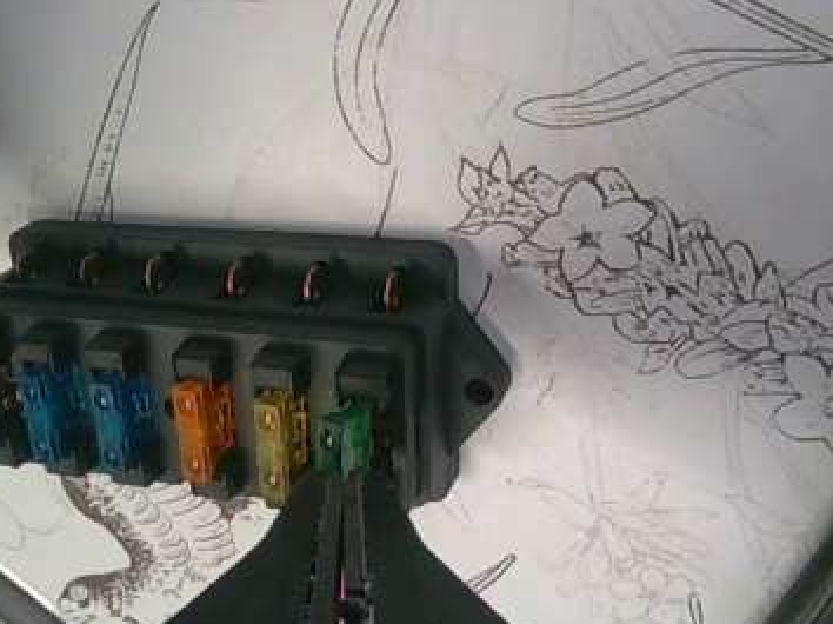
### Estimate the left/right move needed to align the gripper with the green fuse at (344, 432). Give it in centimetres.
Right 0.4 centimeters.

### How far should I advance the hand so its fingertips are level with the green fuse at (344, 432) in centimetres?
0.9 centimeters.

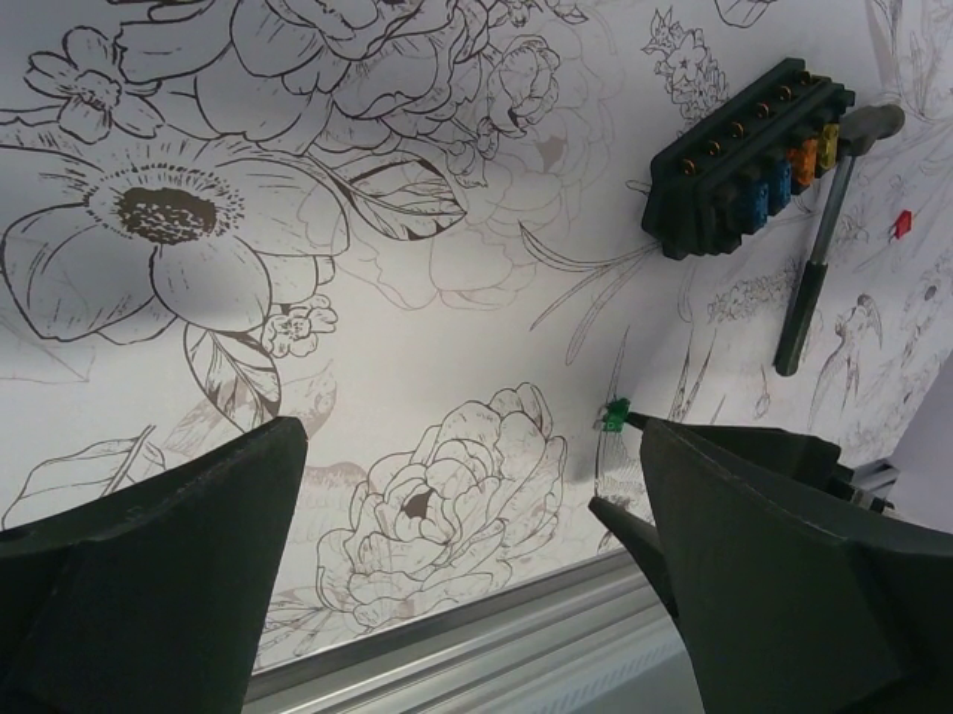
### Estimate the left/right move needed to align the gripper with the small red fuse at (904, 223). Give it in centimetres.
Right 31.3 centimeters.

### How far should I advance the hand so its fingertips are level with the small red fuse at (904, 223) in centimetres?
25.7 centimeters.

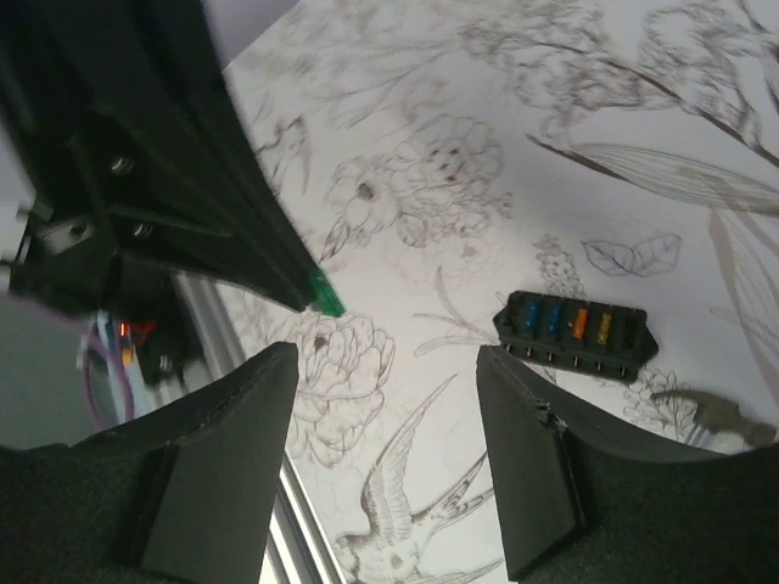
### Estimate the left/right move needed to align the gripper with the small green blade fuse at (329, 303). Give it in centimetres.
Left 1.8 centimeters.

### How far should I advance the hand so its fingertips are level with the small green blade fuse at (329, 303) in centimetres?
3.1 centimeters.

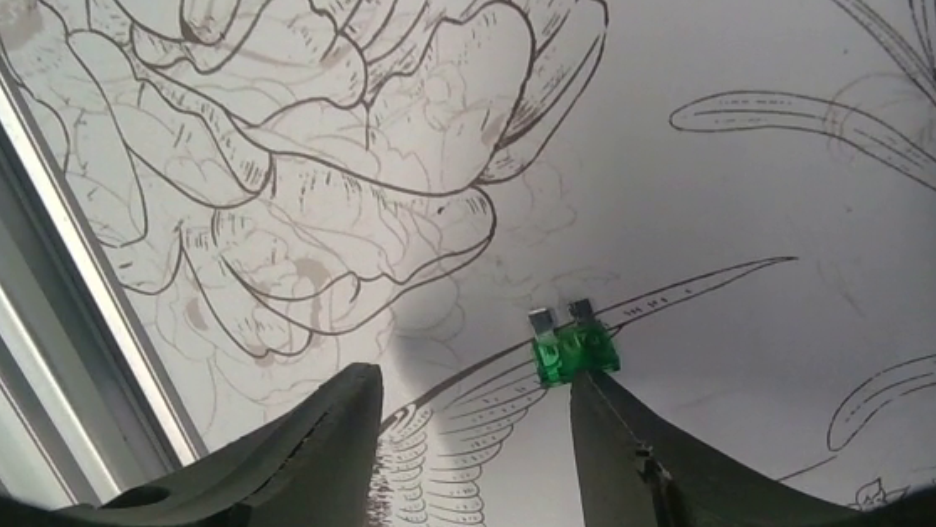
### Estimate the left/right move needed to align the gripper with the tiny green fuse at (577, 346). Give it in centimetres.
Right 2.7 centimeters.

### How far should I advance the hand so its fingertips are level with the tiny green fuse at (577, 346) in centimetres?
0.7 centimeters.

